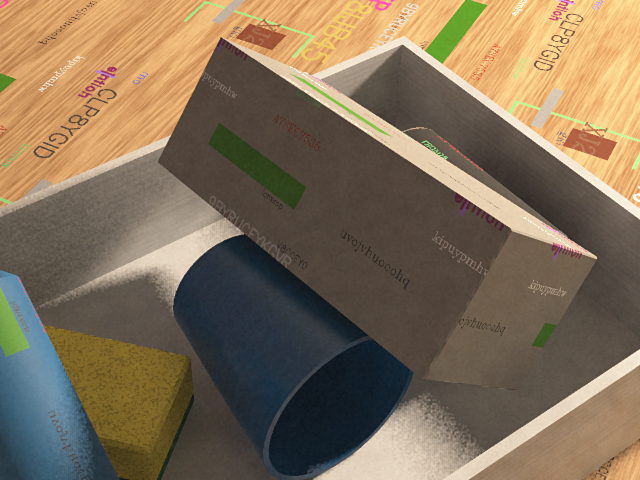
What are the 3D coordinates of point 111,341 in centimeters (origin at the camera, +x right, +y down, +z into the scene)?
(-10.3, 5.0, 57.2)

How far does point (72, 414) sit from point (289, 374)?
0.305 feet

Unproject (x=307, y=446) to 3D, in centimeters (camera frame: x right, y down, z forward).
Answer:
(-0.6, 10.1, 56.5)

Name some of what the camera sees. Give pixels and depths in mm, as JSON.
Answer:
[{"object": "cup", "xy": [277, 351], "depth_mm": 511}]

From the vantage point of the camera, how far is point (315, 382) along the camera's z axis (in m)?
0.585

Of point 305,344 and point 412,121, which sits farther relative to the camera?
point 412,121

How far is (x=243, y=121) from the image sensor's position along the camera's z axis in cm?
56.3

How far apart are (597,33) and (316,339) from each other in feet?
1.435

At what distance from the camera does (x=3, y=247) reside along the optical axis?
0.593 metres

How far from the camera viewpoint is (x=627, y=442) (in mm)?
576

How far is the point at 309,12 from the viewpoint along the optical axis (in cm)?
85.3

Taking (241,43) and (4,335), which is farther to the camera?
(241,43)

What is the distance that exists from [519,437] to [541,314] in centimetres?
5.7

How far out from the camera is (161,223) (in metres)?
0.657

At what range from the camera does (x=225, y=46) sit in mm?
579

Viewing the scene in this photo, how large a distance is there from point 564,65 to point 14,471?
50.7 cm

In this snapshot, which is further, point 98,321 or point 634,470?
point 98,321

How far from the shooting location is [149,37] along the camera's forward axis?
82.5 cm
